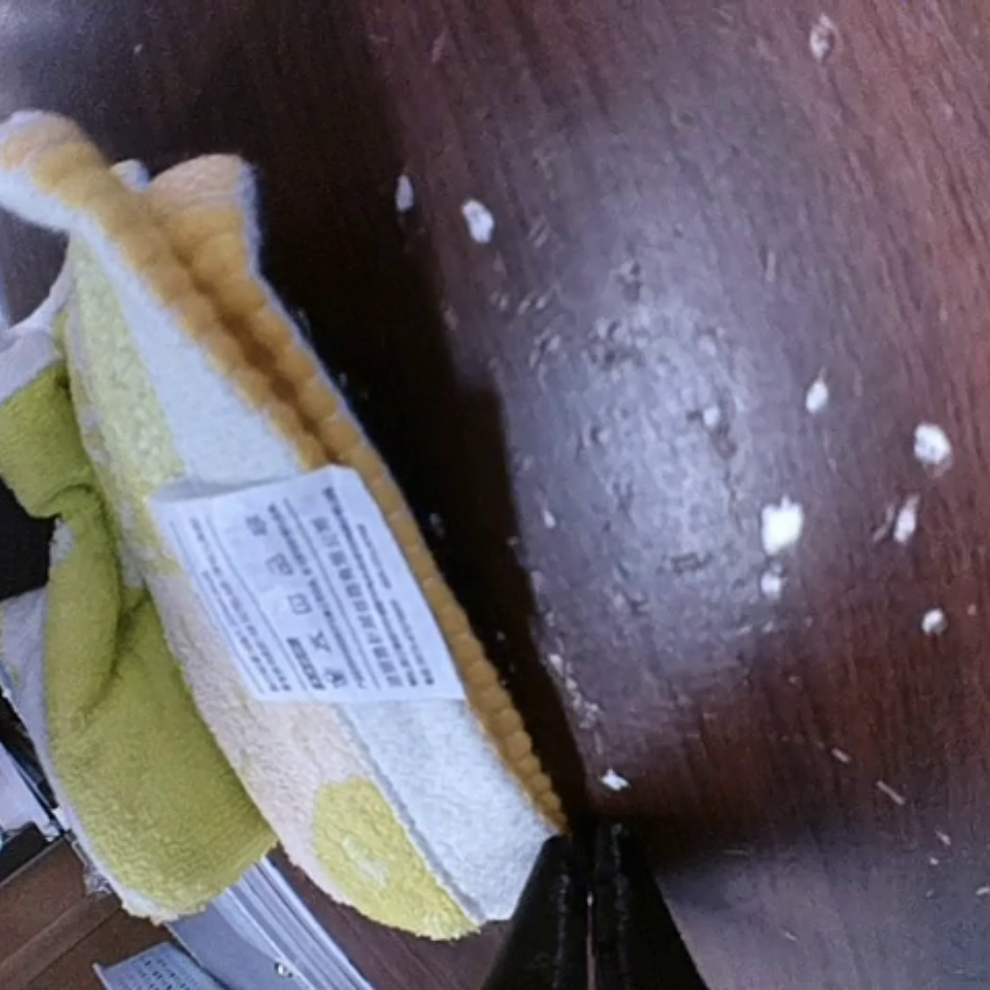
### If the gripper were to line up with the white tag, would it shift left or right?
left

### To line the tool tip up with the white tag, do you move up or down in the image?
up

